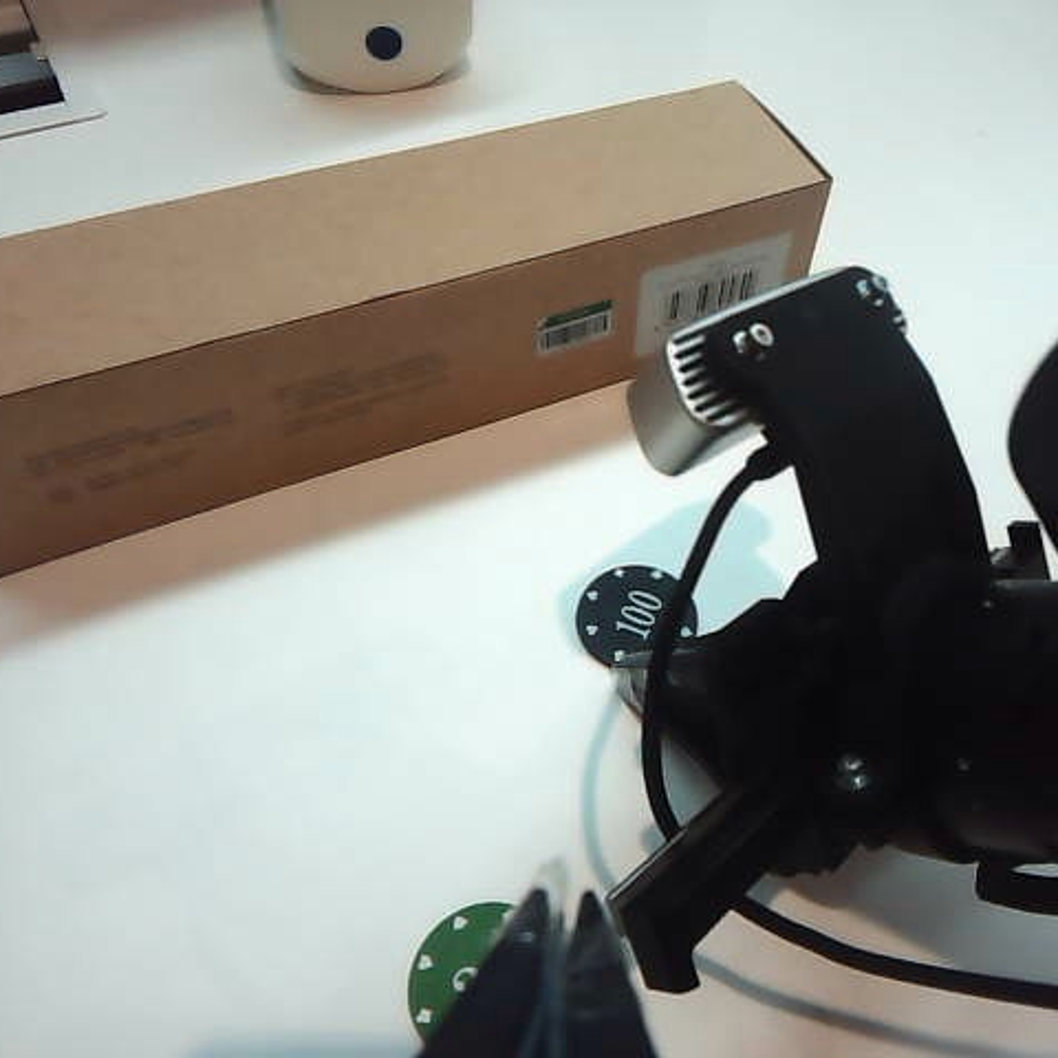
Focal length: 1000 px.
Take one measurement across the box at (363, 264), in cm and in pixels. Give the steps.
Real size ≈ 9.1 cm
Endpoints: (342, 166), (403, 446)
Apparent size = √((403 − 342)² + (446 − 166)²) = 287 px
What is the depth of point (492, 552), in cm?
32.5
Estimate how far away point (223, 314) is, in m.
0.283
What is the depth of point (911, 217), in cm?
44.3
